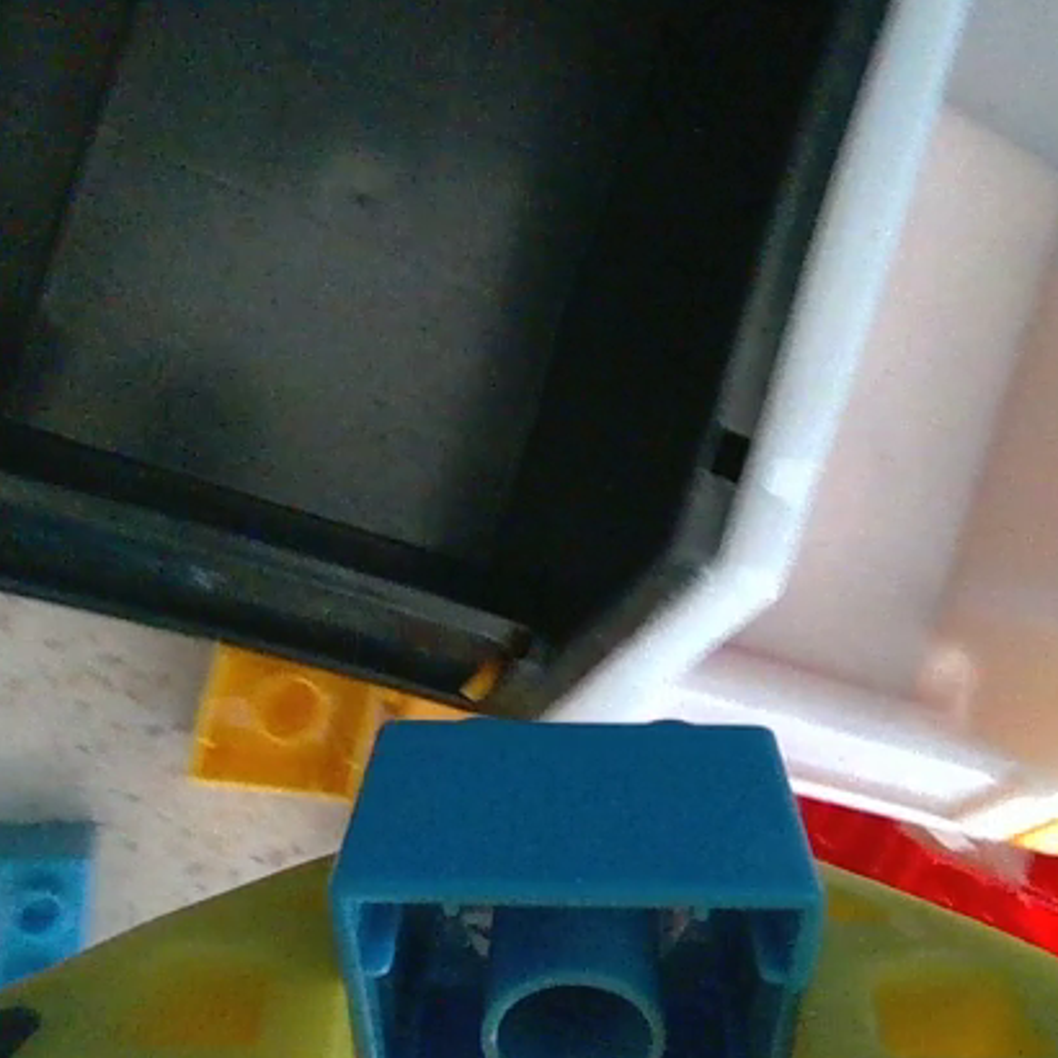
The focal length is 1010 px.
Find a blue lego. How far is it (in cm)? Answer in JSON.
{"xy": [654, 860], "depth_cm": 6.4}
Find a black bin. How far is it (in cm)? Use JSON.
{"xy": [298, 292], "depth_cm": 20.1}
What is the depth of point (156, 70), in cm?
18.7
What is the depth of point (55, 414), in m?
0.187
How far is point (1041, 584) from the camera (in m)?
0.244
